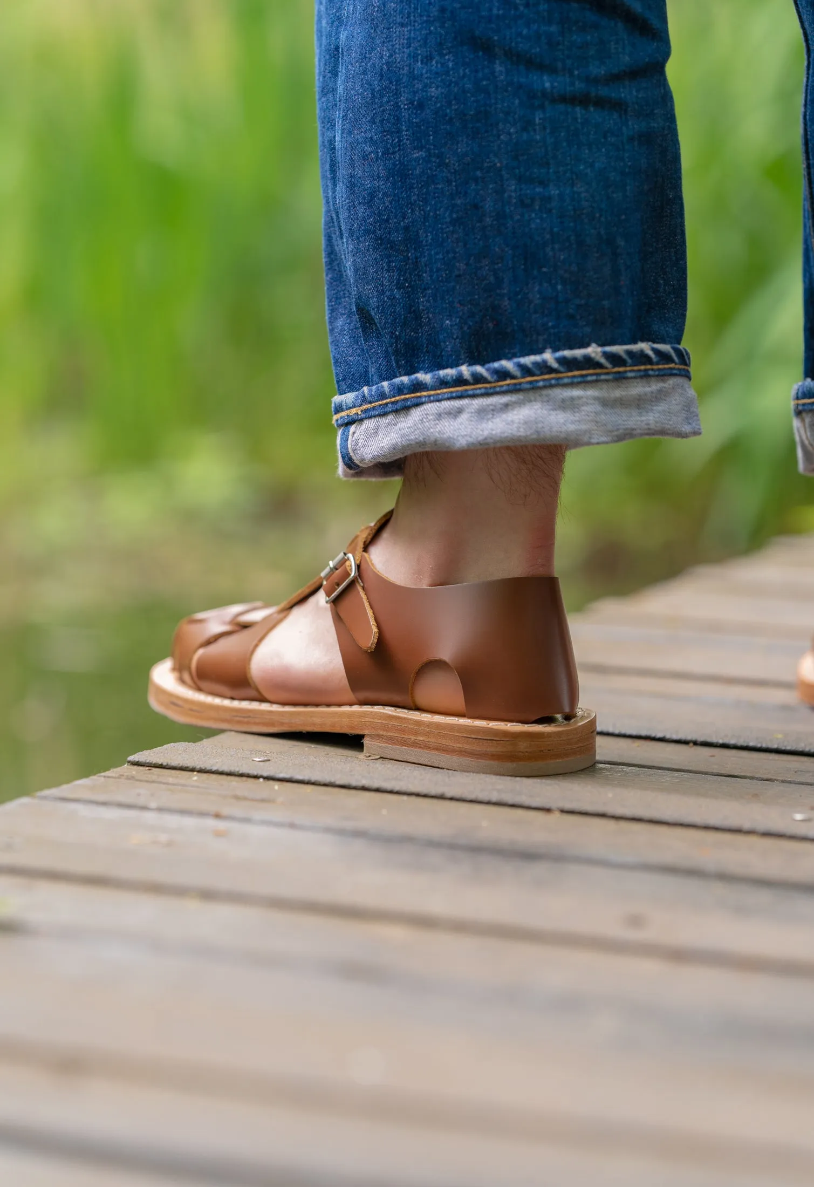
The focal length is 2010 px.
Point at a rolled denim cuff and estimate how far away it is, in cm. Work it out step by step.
Location: (519, 406)
Endpoints: (337, 428), (690, 384)
Size in pixels = √((690 − 337)² + (428 − 384)²) = 356 px
Physical size ≈ 19.9 cm
Depth = focal length × physical size / size in pixels = 2010 × 19.9 / 356 = 112.4 cm
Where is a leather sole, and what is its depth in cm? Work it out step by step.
Location: (394, 730)
Endpoints: (149, 698), (593, 755)
Size in pixels = √((593 − 149)² + (755 − 698)²) = 448 px
Physical size ≈ 27.0 cm
Depth = focal length × physical size / size in pixels = 2010 × 27.0 / 448 = 121.1 cm
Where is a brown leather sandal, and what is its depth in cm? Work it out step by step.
Location: (402, 672)
Endpoints: (157, 665), (577, 686)
Size in pixels = √((577 − 157)² + (686 − 665)²) = 421 px
Physical size ≈ 25.3 cm
Depth = focal length × physical size / size in pixels = 2010 × 25.3 / 421 = 120.8 cm
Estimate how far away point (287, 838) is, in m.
1.059
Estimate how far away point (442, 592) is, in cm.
119.7
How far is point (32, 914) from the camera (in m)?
0.964
